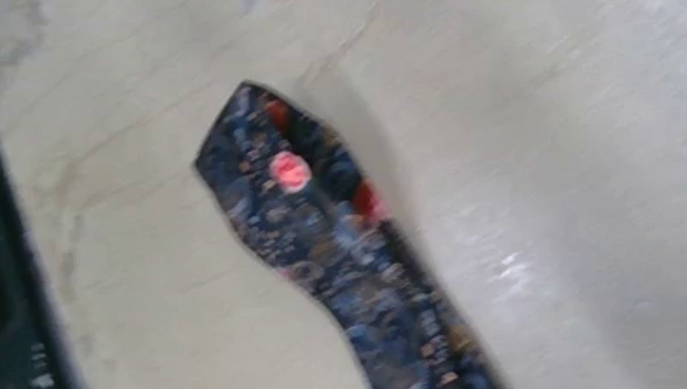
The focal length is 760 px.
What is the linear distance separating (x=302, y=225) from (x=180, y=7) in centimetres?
14.0

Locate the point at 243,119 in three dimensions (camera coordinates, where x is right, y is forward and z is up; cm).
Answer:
(-3.1, 24.9, 2.3)

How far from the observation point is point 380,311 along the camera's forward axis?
0.241m

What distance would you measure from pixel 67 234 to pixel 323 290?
0.586 ft

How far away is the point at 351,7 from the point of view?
10.78 inches

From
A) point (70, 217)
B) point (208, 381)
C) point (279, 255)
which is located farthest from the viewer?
point (70, 217)

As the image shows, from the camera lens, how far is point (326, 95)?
10.92 inches

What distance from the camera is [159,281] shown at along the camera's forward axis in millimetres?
328

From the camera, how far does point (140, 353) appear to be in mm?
333

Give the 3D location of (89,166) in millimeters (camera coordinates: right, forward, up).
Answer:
(-117, 367, 12)

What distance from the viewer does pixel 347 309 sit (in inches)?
9.75

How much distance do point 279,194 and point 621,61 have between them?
108 millimetres

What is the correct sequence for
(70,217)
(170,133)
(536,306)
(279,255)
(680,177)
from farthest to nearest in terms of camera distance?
(70,217) → (170,133) → (279,255) → (536,306) → (680,177)

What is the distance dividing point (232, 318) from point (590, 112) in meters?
0.158

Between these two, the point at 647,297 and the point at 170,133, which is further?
the point at 170,133

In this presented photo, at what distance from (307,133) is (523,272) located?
9.2 cm

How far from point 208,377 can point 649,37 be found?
0.675 feet

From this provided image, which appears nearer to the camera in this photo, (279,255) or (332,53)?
(279,255)

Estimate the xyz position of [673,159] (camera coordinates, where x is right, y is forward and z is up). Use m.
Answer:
(0.089, 0.197, 0.009)

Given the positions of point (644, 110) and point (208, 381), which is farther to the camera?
point (208, 381)

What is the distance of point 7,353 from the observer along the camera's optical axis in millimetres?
390

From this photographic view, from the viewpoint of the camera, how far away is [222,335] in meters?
0.301

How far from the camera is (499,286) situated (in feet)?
0.741
